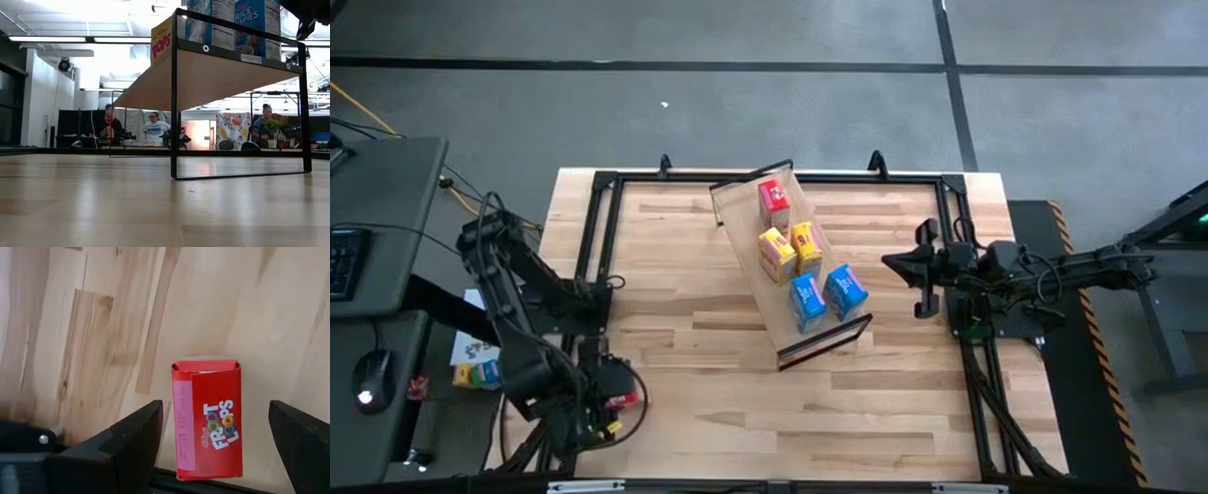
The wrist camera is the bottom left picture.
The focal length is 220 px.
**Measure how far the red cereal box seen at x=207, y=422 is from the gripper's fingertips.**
Approximately 2.4 cm.

